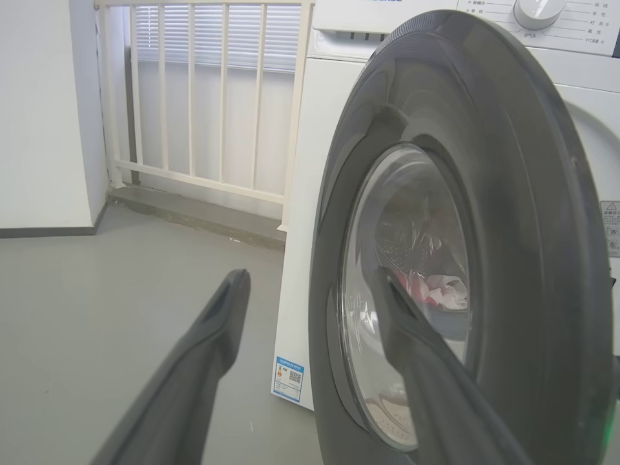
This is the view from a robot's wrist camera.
depth at the point at (x=101, y=263) ... 1.27m
lens-to-point at (x=301, y=205) distance ... 0.54m
more distant of the point at (x=90, y=391) / the point at (x=192, y=151) ... the point at (x=192, y=151)
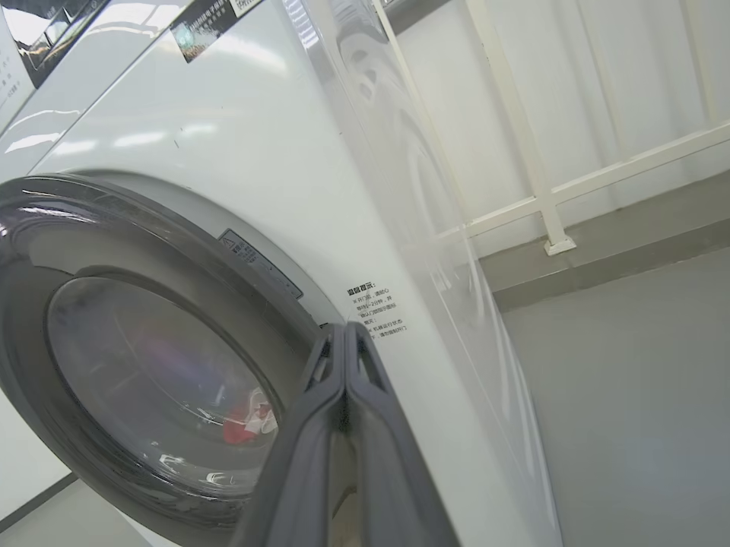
depth at the point at (x=596, y=393) ... 0.71m
lens-to-point at (x=46, y=498) distance ... 1.37m
more distant of the point at (x=544, y=83) / the point at (x=1, y=203) ... the point at (x=544, y=83)
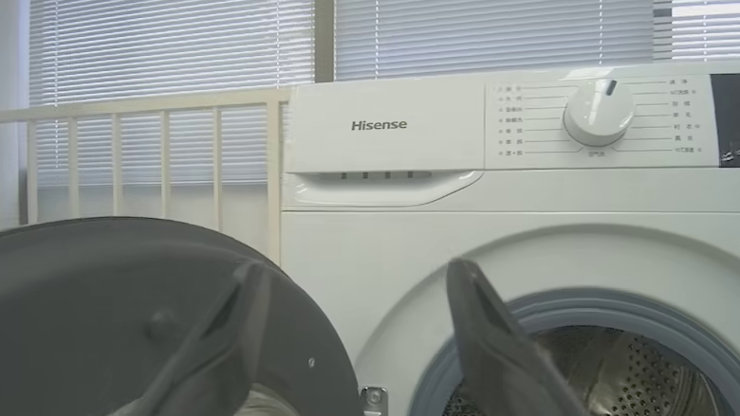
depth at the point at (x=60, y=12) ... 1.59m
lens-to-point at (x=536, y=168) distance ... 0.42m
more distant of the point at (x=60, y=176) / the point at (x=728, y=37) ... the point at (x=60, y=176)
